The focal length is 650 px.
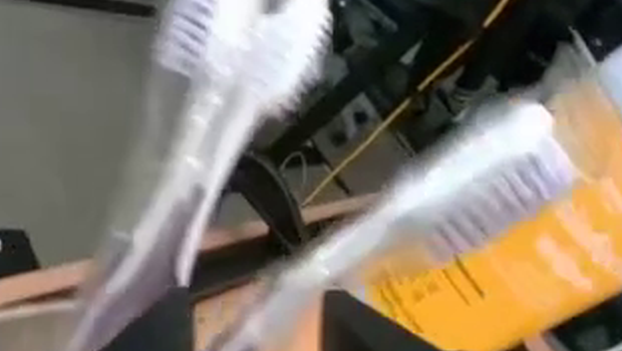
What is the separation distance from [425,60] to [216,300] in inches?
81.02

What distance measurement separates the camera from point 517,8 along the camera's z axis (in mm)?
2403

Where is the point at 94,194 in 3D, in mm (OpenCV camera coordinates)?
(-542, 47, 1556)

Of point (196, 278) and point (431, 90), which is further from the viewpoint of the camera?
point (431, 90)

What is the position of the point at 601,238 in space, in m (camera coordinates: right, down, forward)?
(0.142, 0.032, 0.349)

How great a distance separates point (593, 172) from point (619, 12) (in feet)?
10.24

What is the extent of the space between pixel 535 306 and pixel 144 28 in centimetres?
211.2

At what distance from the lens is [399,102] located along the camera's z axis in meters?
2.38

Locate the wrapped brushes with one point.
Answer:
(210, 78)

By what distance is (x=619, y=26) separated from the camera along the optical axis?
315.2 cm

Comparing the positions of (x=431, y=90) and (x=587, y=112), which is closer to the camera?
(x=587, y=112)

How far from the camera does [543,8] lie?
261.2 centimetres

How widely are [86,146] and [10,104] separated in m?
0.22

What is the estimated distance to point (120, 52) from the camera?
2050 mm

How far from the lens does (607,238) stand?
34.9 centimetres

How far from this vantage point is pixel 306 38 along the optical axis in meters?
0.16

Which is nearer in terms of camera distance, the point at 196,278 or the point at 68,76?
the point at 196,278

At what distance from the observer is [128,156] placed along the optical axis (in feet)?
5.75
